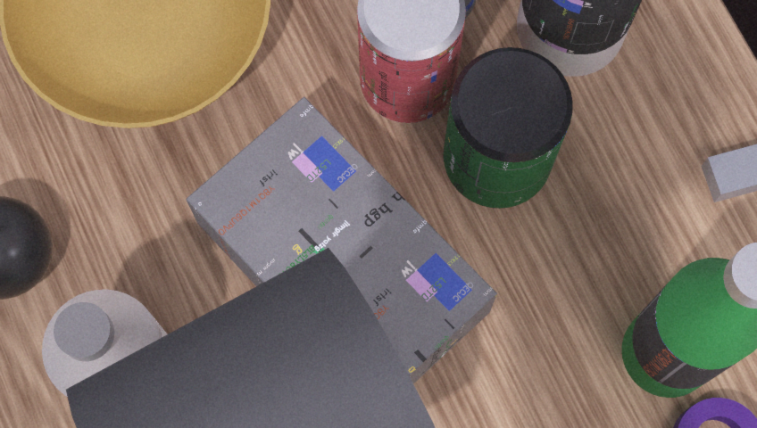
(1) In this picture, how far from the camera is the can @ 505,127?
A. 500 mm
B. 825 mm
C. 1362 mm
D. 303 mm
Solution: B
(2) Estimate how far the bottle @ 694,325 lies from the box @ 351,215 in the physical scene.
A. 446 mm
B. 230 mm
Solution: B
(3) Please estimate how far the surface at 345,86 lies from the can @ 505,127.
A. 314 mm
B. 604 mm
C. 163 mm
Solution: C
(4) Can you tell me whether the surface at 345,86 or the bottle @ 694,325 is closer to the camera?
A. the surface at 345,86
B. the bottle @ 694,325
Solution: B
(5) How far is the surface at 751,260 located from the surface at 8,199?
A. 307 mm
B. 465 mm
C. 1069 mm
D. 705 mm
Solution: B
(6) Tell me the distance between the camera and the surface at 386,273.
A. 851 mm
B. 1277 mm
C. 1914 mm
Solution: A
